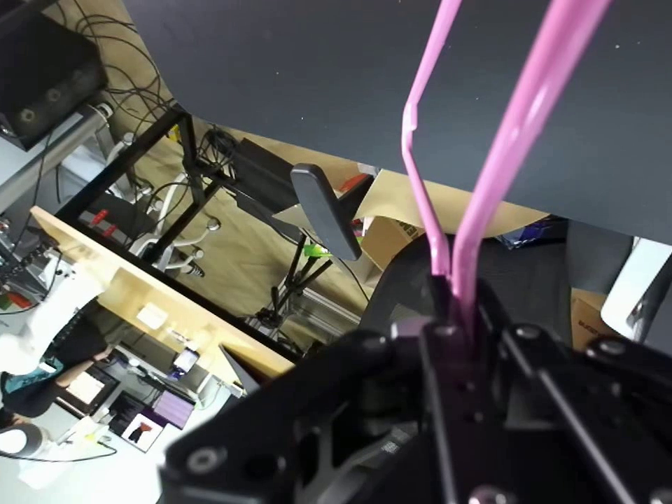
wooden desk (x, y): x=153, y=286
